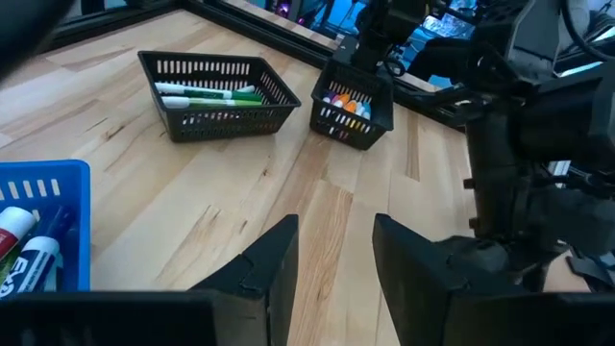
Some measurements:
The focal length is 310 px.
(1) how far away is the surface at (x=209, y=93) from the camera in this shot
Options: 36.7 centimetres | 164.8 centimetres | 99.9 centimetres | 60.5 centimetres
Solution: 36.7 centimetres
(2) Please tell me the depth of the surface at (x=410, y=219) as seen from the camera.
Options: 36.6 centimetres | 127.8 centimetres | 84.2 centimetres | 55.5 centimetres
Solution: 36.6 centimetres
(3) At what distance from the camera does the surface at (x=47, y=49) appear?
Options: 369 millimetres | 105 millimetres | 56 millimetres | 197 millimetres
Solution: 369 millimetres
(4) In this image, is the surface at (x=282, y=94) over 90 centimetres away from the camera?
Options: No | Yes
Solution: No
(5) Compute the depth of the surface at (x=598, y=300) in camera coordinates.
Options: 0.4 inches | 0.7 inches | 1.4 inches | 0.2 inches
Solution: 1.4 inches
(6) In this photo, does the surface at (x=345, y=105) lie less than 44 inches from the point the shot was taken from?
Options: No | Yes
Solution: Yes
